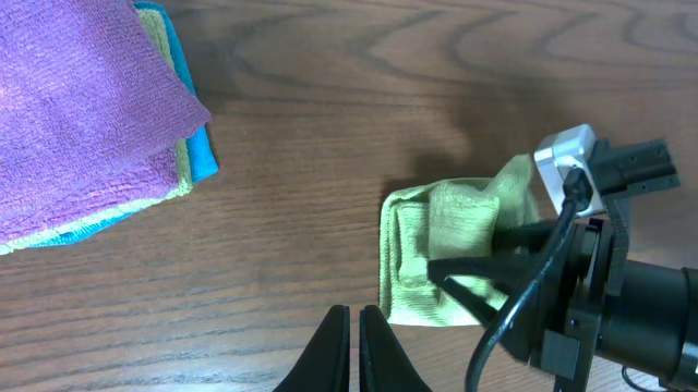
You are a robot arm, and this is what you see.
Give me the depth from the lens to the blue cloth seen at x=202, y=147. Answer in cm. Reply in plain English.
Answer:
The depth of the blue cloth seen at x=202, y=147 is 24.8 cm.
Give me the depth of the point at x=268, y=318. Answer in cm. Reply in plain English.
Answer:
The depth of the point at x=268, y=318 is 25.8 cm.
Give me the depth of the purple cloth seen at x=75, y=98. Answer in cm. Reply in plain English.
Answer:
The depth of the purple cloth seen at x=75, y=98 is 15.2 cm.
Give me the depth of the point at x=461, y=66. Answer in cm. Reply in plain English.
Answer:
The depth of the point at x=461, y=66 is 33.7 cm.
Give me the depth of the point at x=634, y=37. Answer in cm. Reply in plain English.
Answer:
The depth of the point at x=634, y=37 is 40.9 cm.
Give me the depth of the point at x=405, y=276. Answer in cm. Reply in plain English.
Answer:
The depth of the point at x=405, y=276 is 27.7 cm.
